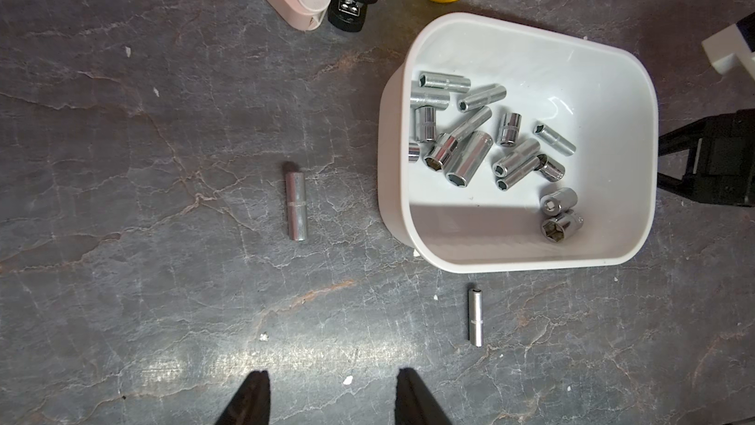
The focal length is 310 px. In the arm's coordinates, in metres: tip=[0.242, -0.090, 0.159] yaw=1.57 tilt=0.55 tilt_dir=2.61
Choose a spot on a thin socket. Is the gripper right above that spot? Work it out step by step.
Thin socket: at (484, 95)
Spot straight below the gripper: (273, 277)
Offset right in the picture ≈ 0.188 m
Offset up in the picture ≈ 0.144 m
Picture right, in the arm's axes = (cos(yaw), sin(yaw)) = (cos(1.57), sin(1.57)) = (0.001, 1.000)
Picture up, in the arm's axes = (-sin(yaw), cos(yaw)) = (-1.000, 0.001)
Move = offset right × picture right + offset up × picture up = 0.188 × (0.001, 1.000) + 0.144 × (-1.000, 0.001) = (-0.144, 0.188) m
New position = tip + move = (0.242, -0.090) + (-0.144, 0.188) = (0.098, 0.098) m
Distance to move = √((-0.144)² + 0.188²) = 0.237 m
Lined up (within 0.02 m)? 0.237 ≥ 0.02, so no
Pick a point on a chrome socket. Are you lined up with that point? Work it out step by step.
Chrome socket: at (462, 167)
Spot straight below the gripper: (273, 277)
Offset right in the picture ≈ 0.159 m
Offset up in the picture ≈ 0.082 m
Picture right, in the arm's axes = (cos(yaw), sin(yaw)) = (cos(1.57), sin(1.57)) = (0.001, 1.000)
Picture up, in the arm's axes = (-sin(yaw), cos(yaw)) = (-1.000, 0.001)
Move = offset right × picture right + offset up × picture up = 0.159 × (0.001, 1.000) + 0.082 × (-1.000, 0.001) = (-0.082, 0.159) m
New position = tip + move = (0.242, -0.090) + (-0.082, 0.159) = (0.160, 0.069) m
Distance to move = √((-0.082)² + 0.159²) = 0.179 m
Lined up (within 0.02 m)? 0.179 ≥ 0.02, so no
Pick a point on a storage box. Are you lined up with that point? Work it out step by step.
Storage box: at (580, 86)
Spot straight below the gripper: (273, 277)
Offset right in the picture ≈ 0.282 m
Offset up in the picture ≈ 0.156 m
Picture right, in the arm's axes = (cos(yaw), sin(yaw)) = (cos(1.57), sin(1.57)) = (0.001, 1.000)
Picture up, in the arm's axes = (-sin(yaw), cos(yaw)) = (-1.000, 0.001)
Move = offset right × picture right + offset up × picture up = 0.282 × (0.001, 1.000) + 0.156 × (-1.000, 0.001) = (-0.156, 0.282) m
New position = tip + move = (0.242, -0.090) + (-0.156, 0.282) = (0.086, 0.192) m
Distance to move = √((-0.156)² + 0.282²) = 0.322 m
Lined up (within 0.02 m)? 0.322 ≥ 0.02, so no
